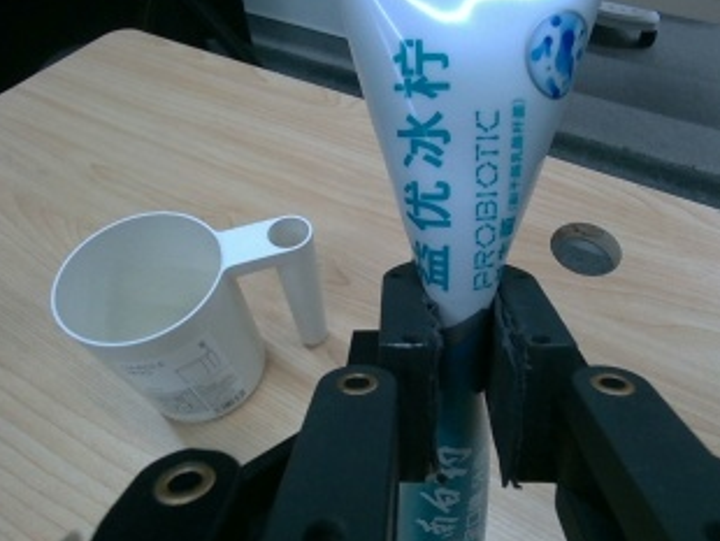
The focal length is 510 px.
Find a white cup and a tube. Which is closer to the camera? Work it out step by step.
White cup: at (149, 303), depth ≈ 27.2 cm
Tube: at (468, 56), depth ≈ 6.4 cm
Depths: 6.4 < 27.2
Answer: tube
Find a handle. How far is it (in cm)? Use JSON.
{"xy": [268, 242], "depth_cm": 23.4}
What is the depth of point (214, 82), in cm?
49.0
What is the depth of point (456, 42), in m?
0.064
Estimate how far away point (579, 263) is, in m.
0.359
